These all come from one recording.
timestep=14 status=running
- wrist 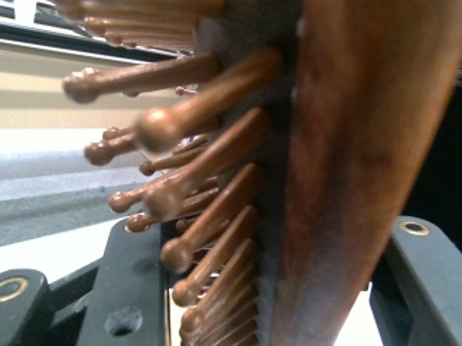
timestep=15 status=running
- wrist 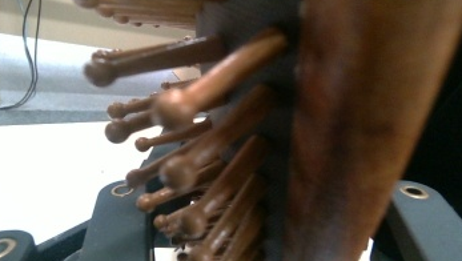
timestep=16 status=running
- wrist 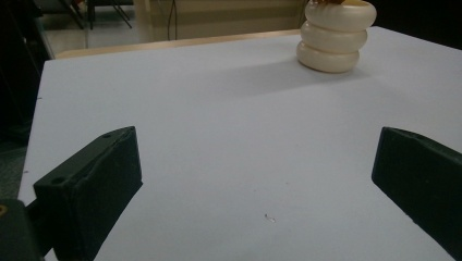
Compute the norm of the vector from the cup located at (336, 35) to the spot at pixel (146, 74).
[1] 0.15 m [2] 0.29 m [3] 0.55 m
2
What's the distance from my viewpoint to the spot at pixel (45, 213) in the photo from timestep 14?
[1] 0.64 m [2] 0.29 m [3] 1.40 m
3
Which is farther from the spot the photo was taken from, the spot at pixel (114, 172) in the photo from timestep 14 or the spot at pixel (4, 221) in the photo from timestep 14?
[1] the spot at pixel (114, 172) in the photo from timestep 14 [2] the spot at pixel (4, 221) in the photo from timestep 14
1
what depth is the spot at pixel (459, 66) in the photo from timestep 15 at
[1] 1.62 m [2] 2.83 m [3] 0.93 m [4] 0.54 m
3
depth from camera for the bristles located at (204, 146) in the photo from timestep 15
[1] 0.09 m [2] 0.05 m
2
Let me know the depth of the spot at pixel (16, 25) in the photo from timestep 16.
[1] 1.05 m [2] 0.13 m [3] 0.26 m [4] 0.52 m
1
